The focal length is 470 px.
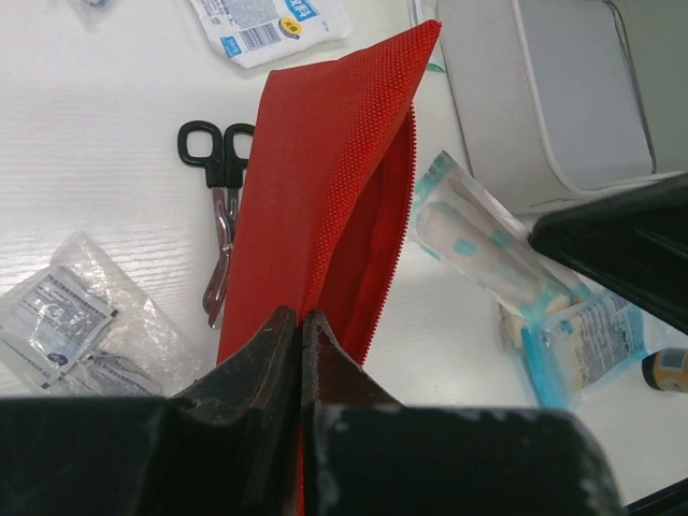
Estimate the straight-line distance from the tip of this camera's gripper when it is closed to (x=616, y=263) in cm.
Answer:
12.3

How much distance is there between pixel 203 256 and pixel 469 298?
22.4 cm

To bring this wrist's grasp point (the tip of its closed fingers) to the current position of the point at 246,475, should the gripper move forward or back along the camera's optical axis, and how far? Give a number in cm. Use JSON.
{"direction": "back", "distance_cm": 9.5}

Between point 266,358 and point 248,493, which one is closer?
point 248,493

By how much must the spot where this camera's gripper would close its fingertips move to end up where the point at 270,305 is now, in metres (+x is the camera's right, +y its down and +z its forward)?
(-0.011, -0.003, 0.000)

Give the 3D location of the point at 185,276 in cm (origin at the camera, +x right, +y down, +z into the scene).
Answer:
(-10.7, 1.3, 30.7)

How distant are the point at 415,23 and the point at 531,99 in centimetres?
13.5

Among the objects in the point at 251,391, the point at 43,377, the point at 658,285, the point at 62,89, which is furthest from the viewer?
the point at 62,89

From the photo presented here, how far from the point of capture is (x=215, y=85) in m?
0.33

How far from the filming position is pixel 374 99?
5.21 inches

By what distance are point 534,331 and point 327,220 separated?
33.2 cm

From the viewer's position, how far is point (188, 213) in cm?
31.3

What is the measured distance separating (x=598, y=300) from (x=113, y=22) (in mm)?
459

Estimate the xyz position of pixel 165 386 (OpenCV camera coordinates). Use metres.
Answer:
(-0.115, 0.082, 0.291)

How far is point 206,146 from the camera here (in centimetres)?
32.4

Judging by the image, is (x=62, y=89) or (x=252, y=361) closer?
(x=252, y=361)

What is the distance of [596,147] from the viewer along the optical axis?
0.49 metres

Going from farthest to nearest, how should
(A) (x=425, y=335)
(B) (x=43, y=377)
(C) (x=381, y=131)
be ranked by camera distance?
(A) (x=425, y=335) → (B) (x=43, y=377) → (C) (x=381, y=131)

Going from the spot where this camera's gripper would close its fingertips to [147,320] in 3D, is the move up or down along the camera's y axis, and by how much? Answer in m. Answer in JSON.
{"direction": "down", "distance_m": 0.022}

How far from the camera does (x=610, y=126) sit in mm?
501

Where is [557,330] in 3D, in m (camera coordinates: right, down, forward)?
(0.187, 0.064, 0.420)

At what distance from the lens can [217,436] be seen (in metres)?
0.04

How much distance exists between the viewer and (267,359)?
97mm

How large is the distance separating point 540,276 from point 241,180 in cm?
21.1

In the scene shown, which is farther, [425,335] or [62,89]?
[425,335]

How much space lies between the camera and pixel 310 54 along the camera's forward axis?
14.53 inches

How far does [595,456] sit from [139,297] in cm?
29.9
